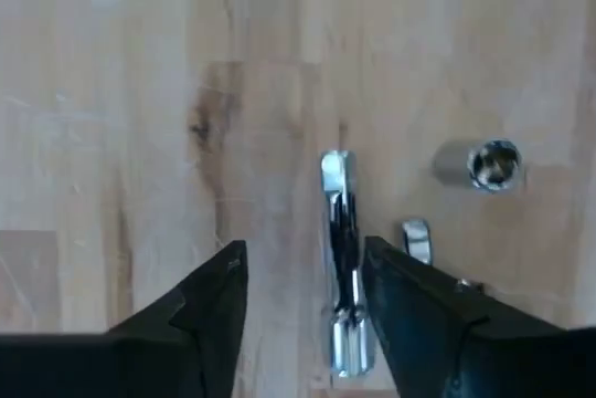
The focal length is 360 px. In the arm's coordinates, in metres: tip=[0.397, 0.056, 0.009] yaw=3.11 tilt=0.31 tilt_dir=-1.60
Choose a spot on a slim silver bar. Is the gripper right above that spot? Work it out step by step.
Slim silver bar: at (340, 253)
Going straight down, the gripper lands at: (297, 250)
Gap right in the image ~ 0.014 m
Gap up in the image ~ -0.001 m
Image right, in the arm's axes = (cos(yaw), sin(yaw)) = (cos(3.11), sin(3.11)) = (-1.000, 0.032)
Image up, in the arm's axes = (-sin(yaw), cos(yaw)) = (-0.032, -1.000)
Move = gap right * image right + gap up * image up = 0.014 * (-1.000, 0.032) + (-0.001) * (-0.032, -1.000) = (-0.014, 0.001) m
Goal = tip + move = (0.397, 0.056) + (-0.014, 0.001) = (0.383, 0.057) m
Distance to move = sqrt((-0.014)**2 + 0.001**2) = 0.014 m
Lined up (within 0.02 m)? 0.014 < 0.02, so yes
